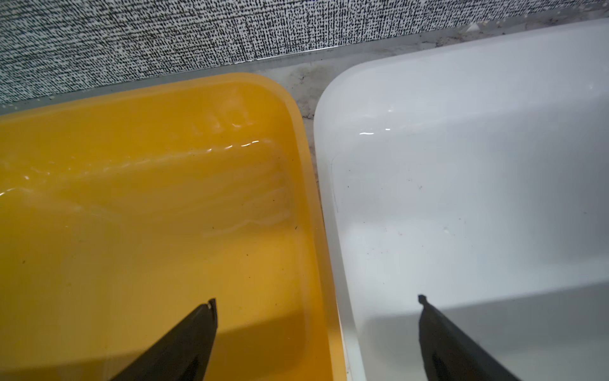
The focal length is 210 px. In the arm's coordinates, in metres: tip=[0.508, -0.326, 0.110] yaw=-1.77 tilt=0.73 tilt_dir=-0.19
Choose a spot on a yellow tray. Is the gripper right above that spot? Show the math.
Yellow tray: at (161, 209)
Where the gripper would land: (311, 285)
Error right in the picture ≈ -0.145 m
Error up in the picture ≈ 0.065 m
Picture right, in the arm's axes = (cos(yaw), sin(yaw)) = (cos(-1.77), sin(-1.77)) = (-0.198, -0.980)
Picture up, in the arm's axes = (-sin(yaw), cos(yaw)) = (0.980, -0.198)
Move = error right · picture right + error up · picture up = -0.145 · (-0.198, -0.980) + 0.065 · (0.980, -0.198) = (0.092, 0.129) m
Target = tip + move = (0.508, -0.326) + (0.092, 0.129) = (0.600, -0.197) m
Distance to move = √(0.092² + 0.129²) = 0.158 m
Lined up (within 0.02 m)? 0.158 ≥ 0.02, so no
